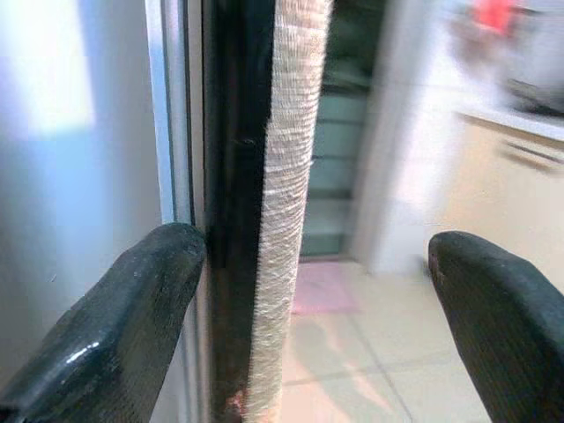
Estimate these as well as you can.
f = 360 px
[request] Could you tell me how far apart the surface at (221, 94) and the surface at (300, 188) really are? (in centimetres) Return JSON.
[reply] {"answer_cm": 3.0}
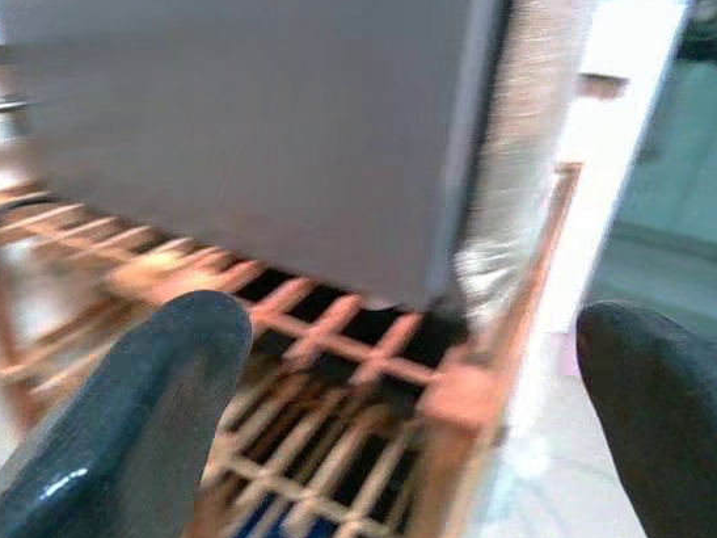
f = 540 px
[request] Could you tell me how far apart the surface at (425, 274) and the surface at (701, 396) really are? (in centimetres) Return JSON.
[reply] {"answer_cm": 30.1}
